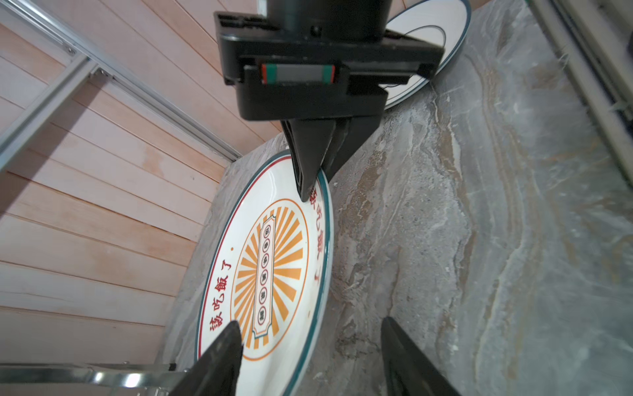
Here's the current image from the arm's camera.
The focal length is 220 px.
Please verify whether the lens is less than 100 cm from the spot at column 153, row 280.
yes
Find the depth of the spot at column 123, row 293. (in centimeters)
50.2 cm
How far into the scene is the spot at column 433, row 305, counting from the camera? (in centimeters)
18.7 cm
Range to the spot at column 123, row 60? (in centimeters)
52.8 cm
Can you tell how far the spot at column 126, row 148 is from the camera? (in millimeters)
557 mm
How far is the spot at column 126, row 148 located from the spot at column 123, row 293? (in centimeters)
32.5 cm
